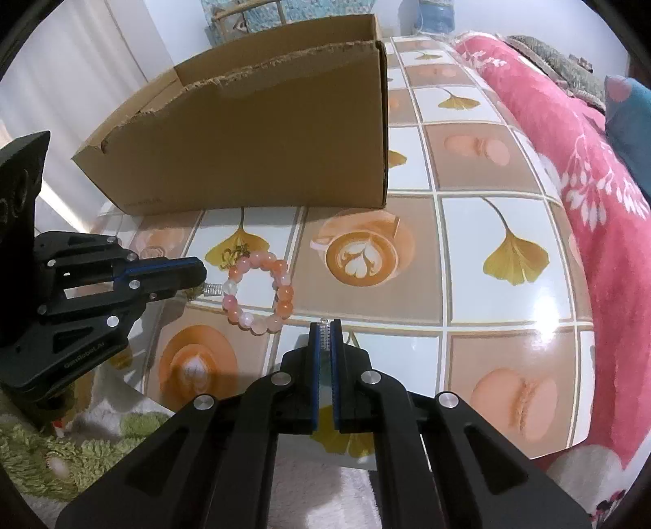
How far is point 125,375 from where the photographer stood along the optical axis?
141mm

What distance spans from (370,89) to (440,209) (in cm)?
9.9

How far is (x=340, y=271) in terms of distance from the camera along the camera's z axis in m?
0.154

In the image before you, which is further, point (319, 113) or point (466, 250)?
point (466, 250)

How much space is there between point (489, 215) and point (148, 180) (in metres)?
0.272

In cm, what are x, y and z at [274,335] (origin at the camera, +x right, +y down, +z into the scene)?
(-2.9, 3.9, 14.2)

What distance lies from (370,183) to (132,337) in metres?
0.217

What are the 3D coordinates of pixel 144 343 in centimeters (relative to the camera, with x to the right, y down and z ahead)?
(-13.9, 5.8, 15.3)

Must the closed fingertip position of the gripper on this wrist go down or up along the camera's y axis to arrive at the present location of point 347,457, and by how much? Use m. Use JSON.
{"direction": "down", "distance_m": 0.062}

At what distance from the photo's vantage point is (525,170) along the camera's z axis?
0.488ft

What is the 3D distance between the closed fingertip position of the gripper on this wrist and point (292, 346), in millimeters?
21

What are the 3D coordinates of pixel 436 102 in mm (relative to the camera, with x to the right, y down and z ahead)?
(132, -193, 219)

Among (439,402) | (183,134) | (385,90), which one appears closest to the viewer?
(439,402)

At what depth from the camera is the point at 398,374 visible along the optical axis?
0.120m

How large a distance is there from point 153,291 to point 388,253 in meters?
0.140

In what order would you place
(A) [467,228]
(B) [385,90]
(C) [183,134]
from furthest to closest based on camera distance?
(A) [467,228]
(C) [183,134]
(B) [385,90]

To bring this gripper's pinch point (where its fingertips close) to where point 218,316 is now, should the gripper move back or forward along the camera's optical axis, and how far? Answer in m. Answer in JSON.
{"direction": "forward", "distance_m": 0.025}

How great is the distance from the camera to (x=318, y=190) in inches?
6.49

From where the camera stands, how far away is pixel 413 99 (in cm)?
23.6

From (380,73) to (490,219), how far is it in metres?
0.121

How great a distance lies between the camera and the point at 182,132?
0.124 m

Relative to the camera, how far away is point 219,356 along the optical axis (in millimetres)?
141

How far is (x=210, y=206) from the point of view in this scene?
19.9 cm

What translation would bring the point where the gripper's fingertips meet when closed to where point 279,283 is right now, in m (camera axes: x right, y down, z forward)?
(-0.027, -0.028, 0.023)

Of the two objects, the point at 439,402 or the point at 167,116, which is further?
the point at 167,116

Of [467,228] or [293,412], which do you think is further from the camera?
[467,228]

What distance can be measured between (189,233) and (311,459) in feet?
0.636
